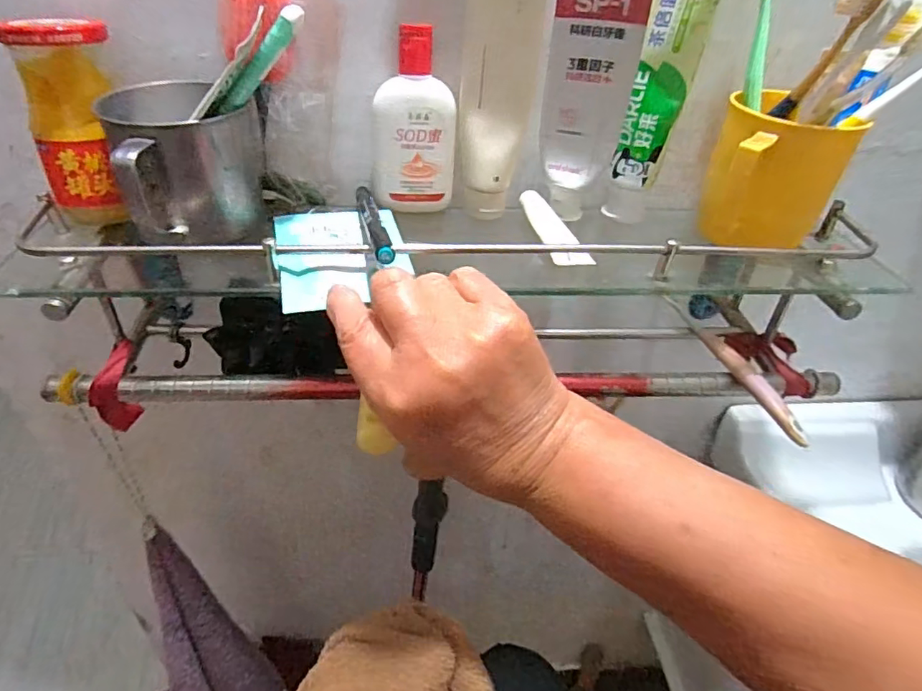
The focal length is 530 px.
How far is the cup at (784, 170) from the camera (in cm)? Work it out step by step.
Edges: (740, 92), (707, 240)
True size ~ 10.2 cm
Size in the image = sqrt((740 - 707)**2 + (240 - 92)**2) = 152 px
Depth = focal length * true size / size in the image = 530 * 10.2 / 152 = 35.6 cm
